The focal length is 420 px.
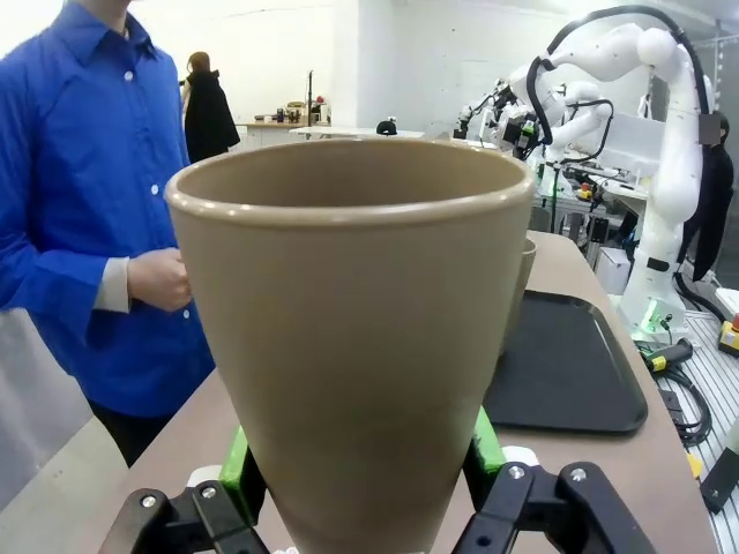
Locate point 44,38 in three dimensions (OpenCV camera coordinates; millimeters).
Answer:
(-442, -344, 385)

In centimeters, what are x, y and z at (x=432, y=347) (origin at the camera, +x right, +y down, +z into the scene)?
(1.2, 1.0, 6.8)

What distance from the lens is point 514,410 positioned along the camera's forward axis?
0.438 m

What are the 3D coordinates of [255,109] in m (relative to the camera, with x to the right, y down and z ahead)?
(-1.276, -2.123, 4.633)

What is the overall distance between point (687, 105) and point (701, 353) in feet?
1.858

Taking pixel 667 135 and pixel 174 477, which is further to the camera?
pixel 667 135

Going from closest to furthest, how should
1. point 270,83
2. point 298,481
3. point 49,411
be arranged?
1. point 298,481
2. point 49,411
3. point 270,83

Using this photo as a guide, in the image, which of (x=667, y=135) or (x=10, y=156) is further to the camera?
(x=667, y=135)

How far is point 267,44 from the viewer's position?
13.964ft

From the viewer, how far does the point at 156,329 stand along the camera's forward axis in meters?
0.594

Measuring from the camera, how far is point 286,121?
439.6 centimetres

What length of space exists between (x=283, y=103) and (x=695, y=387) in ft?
15.809

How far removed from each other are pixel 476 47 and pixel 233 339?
5.177 meters

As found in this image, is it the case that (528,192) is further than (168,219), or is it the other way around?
(168,219)

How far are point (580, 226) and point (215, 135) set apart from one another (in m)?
3.567

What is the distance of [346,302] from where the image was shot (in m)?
0.060

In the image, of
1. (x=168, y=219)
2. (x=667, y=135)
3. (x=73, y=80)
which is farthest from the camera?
(x=667, y=135)

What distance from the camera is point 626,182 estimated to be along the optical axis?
2085 millimetres

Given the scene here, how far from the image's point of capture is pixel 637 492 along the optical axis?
31.7 centimetres

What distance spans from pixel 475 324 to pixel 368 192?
0.194 feet

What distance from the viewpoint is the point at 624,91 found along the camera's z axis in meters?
3.645

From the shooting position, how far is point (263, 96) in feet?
14.908

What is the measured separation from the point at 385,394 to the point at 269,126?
4.719 meters
